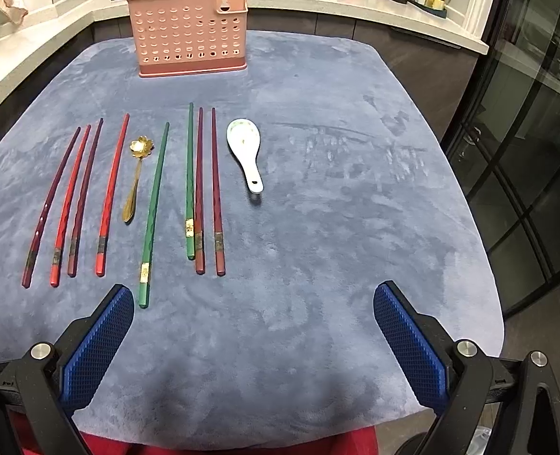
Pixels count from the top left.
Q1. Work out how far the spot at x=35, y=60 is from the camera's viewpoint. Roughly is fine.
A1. around 406 mm

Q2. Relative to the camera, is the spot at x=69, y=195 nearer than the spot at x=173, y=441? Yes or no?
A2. no

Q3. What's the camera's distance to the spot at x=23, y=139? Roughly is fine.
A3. around 318 mm

